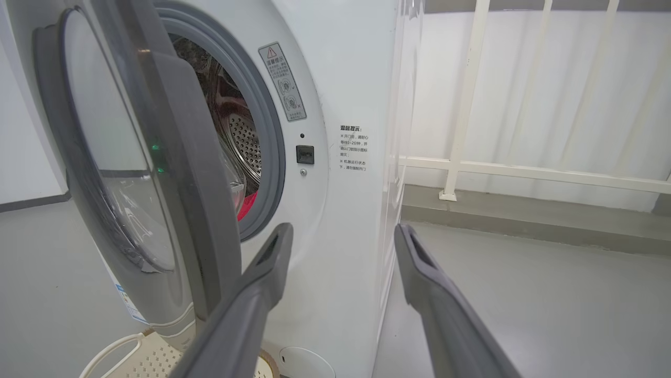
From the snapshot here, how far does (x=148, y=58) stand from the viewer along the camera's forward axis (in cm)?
12.2

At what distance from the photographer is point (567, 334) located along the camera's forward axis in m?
0.567

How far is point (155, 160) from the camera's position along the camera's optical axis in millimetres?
136

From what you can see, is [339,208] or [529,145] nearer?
[339,208]

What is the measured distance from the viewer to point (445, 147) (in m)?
1.060

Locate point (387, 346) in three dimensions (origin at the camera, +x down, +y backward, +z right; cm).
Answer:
(35.1, -56.0, 12.0)

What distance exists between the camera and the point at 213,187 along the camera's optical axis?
0.155 metres

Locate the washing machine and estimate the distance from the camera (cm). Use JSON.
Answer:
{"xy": [346, 79], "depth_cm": 23.9}

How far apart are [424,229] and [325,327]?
0.738 metres

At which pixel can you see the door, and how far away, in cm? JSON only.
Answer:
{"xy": [173, 184], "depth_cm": 14.0}

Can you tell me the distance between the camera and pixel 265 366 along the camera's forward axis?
0.388m

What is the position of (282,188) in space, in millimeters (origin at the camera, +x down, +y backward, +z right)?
(0, -334, -68)

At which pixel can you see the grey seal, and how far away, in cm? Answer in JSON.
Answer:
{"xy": [272, 147], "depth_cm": 31.1}

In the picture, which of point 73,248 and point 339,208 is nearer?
point 339,208

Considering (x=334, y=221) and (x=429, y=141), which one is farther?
(x=429, y=141)

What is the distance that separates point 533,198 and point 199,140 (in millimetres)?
1332

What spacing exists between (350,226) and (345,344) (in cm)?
20.1

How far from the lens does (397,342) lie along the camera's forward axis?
568 millimetres

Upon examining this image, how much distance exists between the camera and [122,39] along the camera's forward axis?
11.5cm

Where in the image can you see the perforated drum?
(244, 142)

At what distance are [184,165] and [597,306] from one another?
0.975 meters
